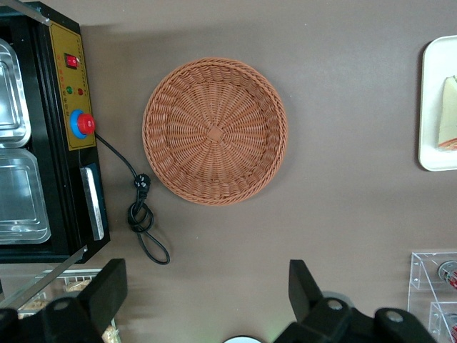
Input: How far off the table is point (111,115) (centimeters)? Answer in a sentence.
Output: It's 0.0cm up.
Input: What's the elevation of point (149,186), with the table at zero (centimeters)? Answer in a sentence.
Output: Its height is 1.9cm.
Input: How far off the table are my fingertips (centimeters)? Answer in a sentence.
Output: The drop is 46.3cm.
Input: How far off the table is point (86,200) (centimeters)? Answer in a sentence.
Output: Its height is 10.2cm.
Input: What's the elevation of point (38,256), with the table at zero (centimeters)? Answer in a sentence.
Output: It's 13.3cm up.
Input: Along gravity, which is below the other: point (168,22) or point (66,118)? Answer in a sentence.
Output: Point (168,22) is lower.
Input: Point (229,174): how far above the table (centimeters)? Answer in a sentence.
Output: It's 1.6cm up.
